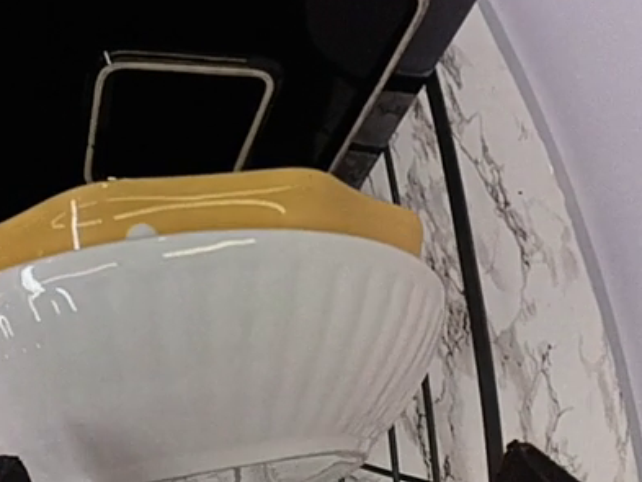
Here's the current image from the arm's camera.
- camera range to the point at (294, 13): 0.160 meters
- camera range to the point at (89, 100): 0.159 meters
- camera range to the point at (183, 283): 0.108 meters
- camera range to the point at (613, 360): 0.430 meters
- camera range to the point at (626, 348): 0.454 meters
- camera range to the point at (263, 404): 0.123 meters
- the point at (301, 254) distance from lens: 0.119 meters
